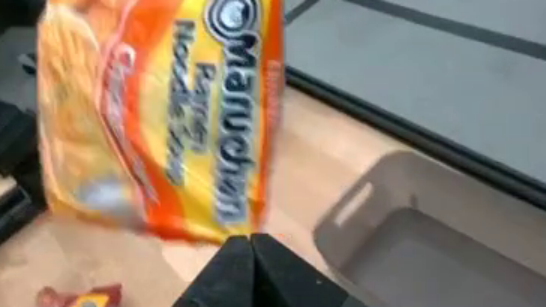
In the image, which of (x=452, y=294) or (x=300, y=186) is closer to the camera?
(x=452, y=294)

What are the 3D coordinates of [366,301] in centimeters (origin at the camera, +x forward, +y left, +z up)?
(48.5, -8.9, -14.5)

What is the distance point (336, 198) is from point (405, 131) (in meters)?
0.116

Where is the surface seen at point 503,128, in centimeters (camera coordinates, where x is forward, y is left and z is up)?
(167.7, -72.2, 7.9)

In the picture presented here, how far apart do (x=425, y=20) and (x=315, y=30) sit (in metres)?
0.455

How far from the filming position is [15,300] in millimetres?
578

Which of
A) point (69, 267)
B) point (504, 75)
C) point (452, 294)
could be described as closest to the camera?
point (452, 294)

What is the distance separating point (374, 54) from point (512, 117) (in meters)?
0.594

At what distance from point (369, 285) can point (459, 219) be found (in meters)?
0.109

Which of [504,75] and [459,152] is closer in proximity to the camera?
[459,152]

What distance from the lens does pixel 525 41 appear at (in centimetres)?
191.0

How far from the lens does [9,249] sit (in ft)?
2.098

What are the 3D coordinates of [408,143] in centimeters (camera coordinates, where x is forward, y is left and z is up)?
(60.4, -15.6, 1.2)

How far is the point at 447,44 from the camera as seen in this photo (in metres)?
2.001

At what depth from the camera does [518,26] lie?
1.972m

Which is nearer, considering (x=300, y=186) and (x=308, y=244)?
(x=308, y=244)

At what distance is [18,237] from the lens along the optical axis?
0.650m

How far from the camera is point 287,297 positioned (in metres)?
0.074

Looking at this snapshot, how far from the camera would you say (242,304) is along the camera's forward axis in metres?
0.070

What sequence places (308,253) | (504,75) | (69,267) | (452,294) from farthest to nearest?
(504,75), (69,267), (308,253), (452,294)

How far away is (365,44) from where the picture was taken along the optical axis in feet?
6.981

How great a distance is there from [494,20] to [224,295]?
2.193 metres

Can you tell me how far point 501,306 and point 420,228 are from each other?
10.3 centimetres
